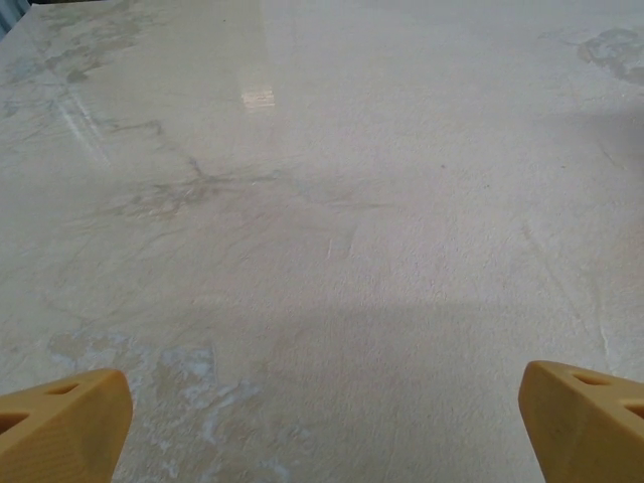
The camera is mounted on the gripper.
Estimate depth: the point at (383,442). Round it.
Depth: 14 cm.
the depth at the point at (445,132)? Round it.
The camera is 23 cm from the point at (445,132).
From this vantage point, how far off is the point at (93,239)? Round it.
Roughly 20 cm.
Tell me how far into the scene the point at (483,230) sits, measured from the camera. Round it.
About 18 cm.
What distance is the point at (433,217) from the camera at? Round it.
19 cm.
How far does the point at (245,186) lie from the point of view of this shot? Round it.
Close to 21 cm.
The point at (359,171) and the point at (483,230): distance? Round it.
~7 cm
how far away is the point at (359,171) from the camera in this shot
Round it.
21 cm.
